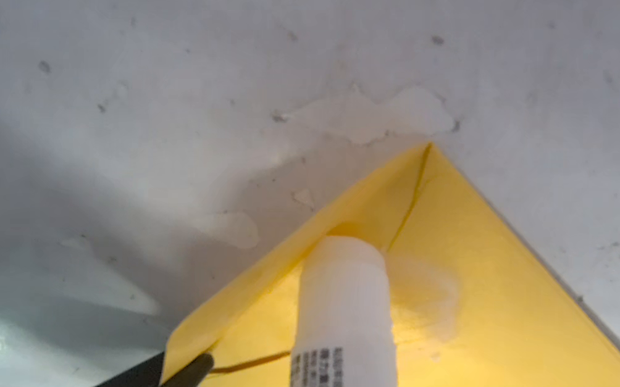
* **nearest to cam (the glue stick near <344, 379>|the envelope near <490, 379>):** The glue stick
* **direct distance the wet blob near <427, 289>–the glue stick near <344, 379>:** 39 millimetres
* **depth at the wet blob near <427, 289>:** 110 millimetres
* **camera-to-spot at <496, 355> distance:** 116 millimetres
